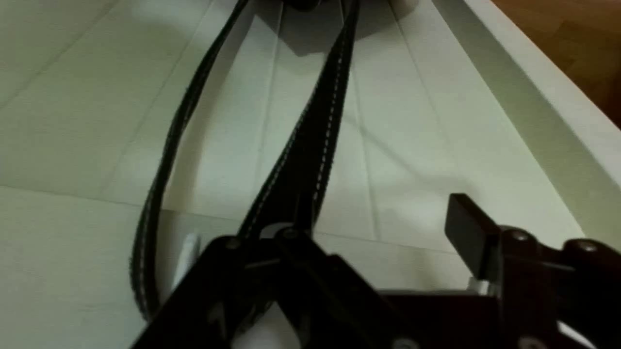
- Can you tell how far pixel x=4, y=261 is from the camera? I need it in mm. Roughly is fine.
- about 149 millimeters
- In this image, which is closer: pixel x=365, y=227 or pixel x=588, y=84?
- pixel x=365, y=227
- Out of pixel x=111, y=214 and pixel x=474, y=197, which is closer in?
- pixel x=111, y=214
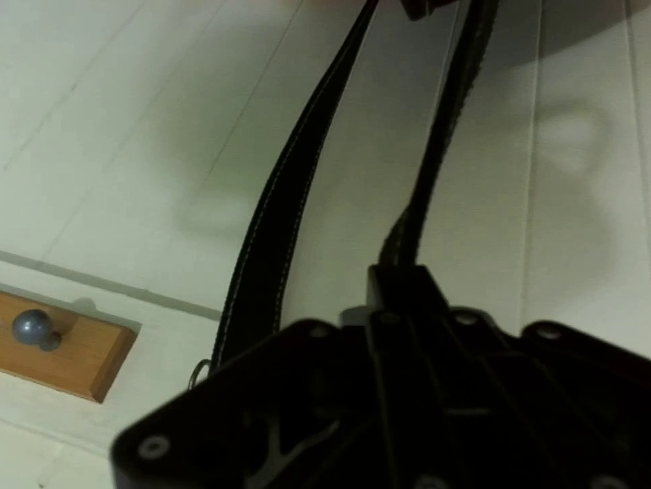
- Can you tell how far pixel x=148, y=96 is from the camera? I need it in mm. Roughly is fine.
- about 453 millimeters
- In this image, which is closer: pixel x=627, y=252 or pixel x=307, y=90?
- pixel x=627, y=252
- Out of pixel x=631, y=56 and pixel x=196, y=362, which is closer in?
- pixel x=196, y=362
